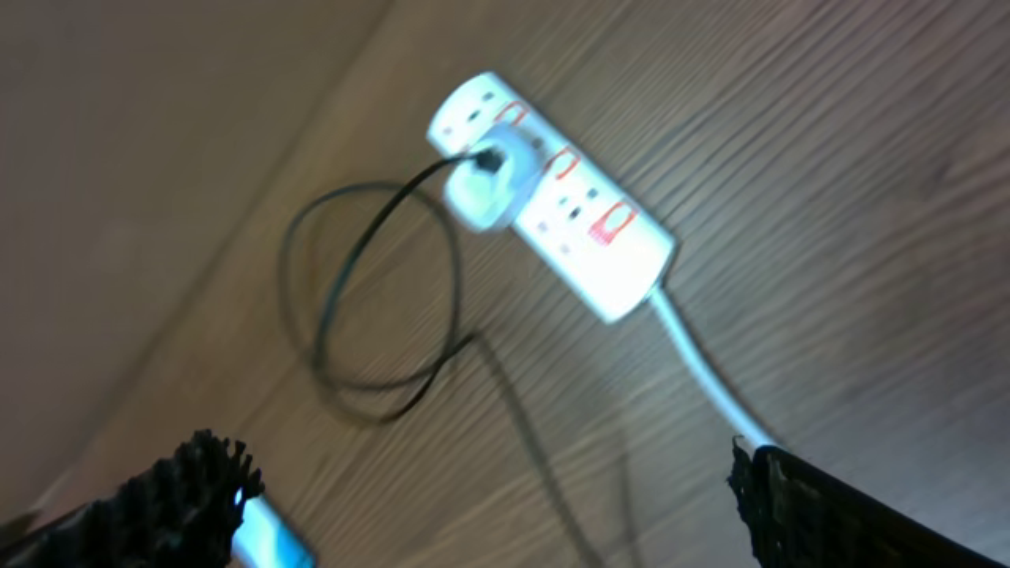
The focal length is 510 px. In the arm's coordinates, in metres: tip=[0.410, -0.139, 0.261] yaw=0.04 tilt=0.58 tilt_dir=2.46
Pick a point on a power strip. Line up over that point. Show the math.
Power strip: pixel (584, 223)
Spot straight below the gripper: (683, 312)
Error right in the picture ≈ -0.061 m
Error up in the picture ≈ 0.059 m
Picture right, in the arm's axes = (cos(yaw), sin(yaw)) = (cos(0.04), sin(0.04)) = (0.999, 0.040)
Picture up, in the arm's axes = (-sin(yaw), cos(yaw)) = (-0.040, 0.999)
Move = error right * picture right + error up * picture up = -0.061 * (0.999, 0.040) + 0.059 * (-0.040, 0.999) = (-0.063, 0.057) m
Goal = tip + move = (0.410, -0.139) + (-0.063, 0.057) = (0.347, -0.082) m
Length of the move = sqrt((-0.063)^2 + 0.057^2) = 0.085 m
Lined up already (within 0.02 m)? 0.085 >= 0.02, so no
